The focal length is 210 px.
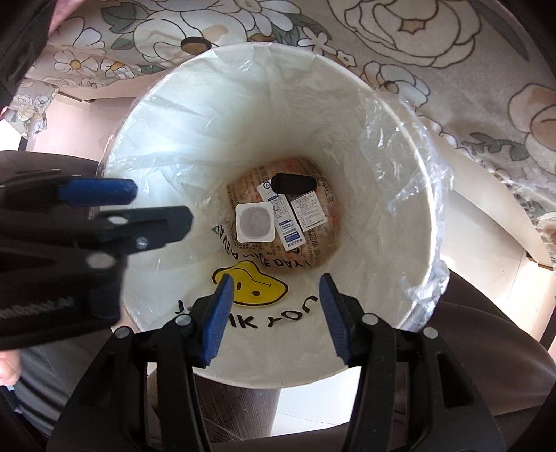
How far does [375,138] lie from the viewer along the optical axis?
0.104 m

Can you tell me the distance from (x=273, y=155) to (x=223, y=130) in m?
0.131

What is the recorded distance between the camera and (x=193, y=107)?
0.538 feet

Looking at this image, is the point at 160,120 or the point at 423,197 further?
the point at 160,120

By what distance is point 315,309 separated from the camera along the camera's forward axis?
0.661 feet

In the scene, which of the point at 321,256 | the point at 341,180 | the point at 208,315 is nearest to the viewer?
the point at 208,315

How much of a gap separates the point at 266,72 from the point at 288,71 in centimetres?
2.0

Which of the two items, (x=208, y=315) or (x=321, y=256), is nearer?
(x=208, y=315)

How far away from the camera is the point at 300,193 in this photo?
1.117 ft

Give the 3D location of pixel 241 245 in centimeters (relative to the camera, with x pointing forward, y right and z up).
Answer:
(35.3, -5.8, -2.9)

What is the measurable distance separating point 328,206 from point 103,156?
31.7 cm

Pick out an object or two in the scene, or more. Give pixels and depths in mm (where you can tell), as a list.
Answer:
- black cylinder [294,183]: 335 mm
- dark brown seat [487,348]
- cup [254,223]: 345 mm

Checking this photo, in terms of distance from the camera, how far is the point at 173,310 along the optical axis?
178 millimetres

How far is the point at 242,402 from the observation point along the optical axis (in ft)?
0.773

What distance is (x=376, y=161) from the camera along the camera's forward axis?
0.354 feet

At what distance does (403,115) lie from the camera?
0.090 meters

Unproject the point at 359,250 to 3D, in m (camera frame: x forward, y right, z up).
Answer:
(0.209, 0.087, -0.024)

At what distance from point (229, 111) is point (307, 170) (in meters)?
0.189
